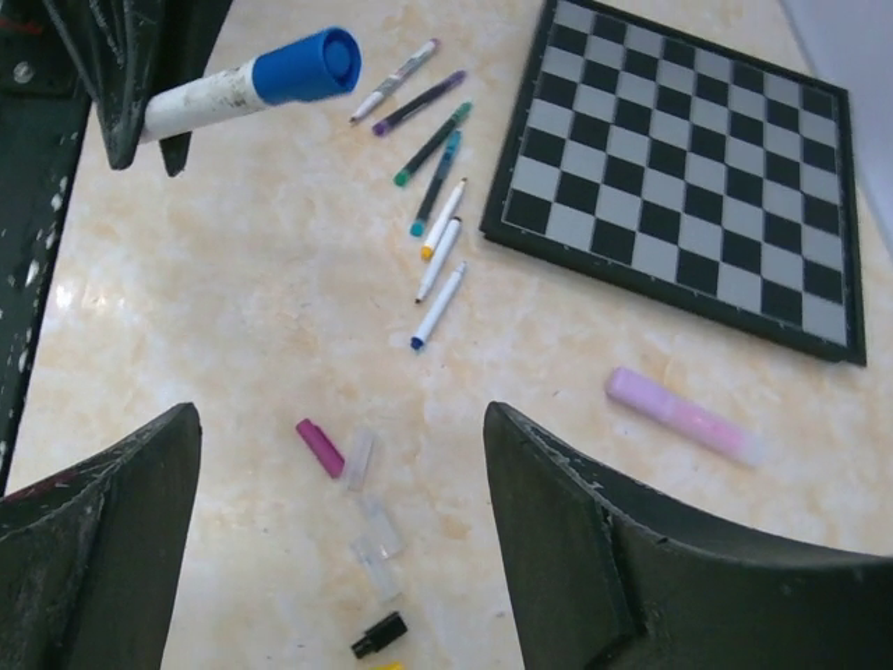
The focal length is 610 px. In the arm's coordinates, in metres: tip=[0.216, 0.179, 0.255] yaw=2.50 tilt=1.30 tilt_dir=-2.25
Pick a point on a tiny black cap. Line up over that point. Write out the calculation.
Tiny black cap: at (388, 628)
Going straight down, the gripper lands at: (282, 537)
Gap right in the picture ≈ 0.064 m
Gap up in the picture ≈ -0.051 m
Picture right, in the arm's axes = (cos(yaw), sin(yaw)) = (cos(2.50), sin(2.50)) = (-0.801, 0.598)
Picture up, in the arm's axes = (-sin(yaw), cos(yaw)) = (-0.598, -0.801)
Move = gap right · picture right + gap up · picture up = 0.064 · (-0.801, 0.598) + (-0.051) · (-0.598, -0.801) = (-0.021, 0.079) m
Goal = tip + move = (0.216, 0.179) + (-0.021, 0.079) = (0.195, 0.258) m
Distance to move = √((-0.021)² + 0.079²) = 0.082 m
Lined up already (within 0.02 m)? 0.082 ≥ 0.02, so no
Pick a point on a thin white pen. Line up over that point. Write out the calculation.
Thin white pen: at (458, 272)
Going straight down, the gripper lands at: (282, 537)
Gap right in the picture ≈ 0.122 m
Gap up in the picture ≈ 0.194 m
Picture right, in the arm's axes = (cos(yaw), sin(yaw)) = (cos(2.50), sin(2.50)) = (-0.801, 0.598)
Picture up, in the arm's axes = (-sin(yaw), cos(yaw)) = (-0.598, -0.801)
Move = gap right · picture right + gap up · picture up = 0.122 · (-0.801, 0.598) + 0.194 · (-0.598, -0.801) = (-0.214, -0.082) m
Goal = tip + move = (0.216, 0.179) + (-0.214, -0.082) = (0.002, 0.097) m
Distance to move = √((-0.214)² + (-0.082)²) = 0.229 m
Lined up already (within 0.02 m)? 0.229 ≥ 0.02, so no
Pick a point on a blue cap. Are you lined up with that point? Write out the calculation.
Blue cap: at (310, 70)
Going straight down, the gripper lands at: (282, 537)
Gap right in the picture ≈ -0.014 m (as if seen from straight overhead; perspective puts the point's pixel right of the landing spot)
Gap up in the picture ≈ 0.087 m
Picture right, in the arm's axes = (cos(yaw), sin(yaw)) = (cos(2.50), sin(2.50)) = (-0.801, 0.598)
Picture up, in the arm's axes = (-sin(yaw), cos(yaw)) = (-0.598, -0.801)
Move = gap right · picture right + gap up · picture up = -0.014 · (-0.801, 0.598) + 0.087 · (-0.598, -0.801) = (-0.041, -0.078) m
Goal = tip + move = (0.216, 0.179) + (-0.041, -0.078) = (0.175, 0.101) m
Distance to move = √((-0.041)² + (-0.078)²) = 0.088 m
Lined up (within 0.02 m)? 0.088 ≥ 0.02, so no
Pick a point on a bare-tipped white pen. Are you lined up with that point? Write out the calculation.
Bare-tipped white pen: at (458, 191)
Going straight down, the gripper lands at: (282, 537)
Gap right in the picture ≈ 0.128 m
Gap up in the picture ≈ 0.270 m
Picture right, in the arm's axes = (cos(yaw), sin(yaw)) = (cos(2.50), sin(2.50)) = (-0.801, 0.598)
Picture up, in the arm's axes = (-sin(yaw), cos(yaw)) = (-0.598, -0.801)
Move = gap right · picture right + gap up · picture up = 0.128 · (-0.801, 0.598) + 0.270 · (-0.598, -0.801) = (-0.264, -0.140) m
Goal = tip + move = (0.216, 0.179) + (-0.264, -0.140) = (-0.048, 0.039) m
Distance to move = √((-0.264)² + (-0.140)²) = 0.299 m
Lined up (within 0.02 m)? 0.299 ≥ 0.02, so no
